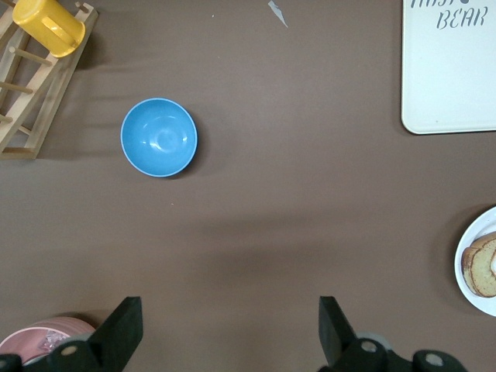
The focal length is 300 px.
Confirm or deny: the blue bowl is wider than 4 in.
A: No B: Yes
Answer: B
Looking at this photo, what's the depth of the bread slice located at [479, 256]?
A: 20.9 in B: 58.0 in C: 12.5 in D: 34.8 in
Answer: A
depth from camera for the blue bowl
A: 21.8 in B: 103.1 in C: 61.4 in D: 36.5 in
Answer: A
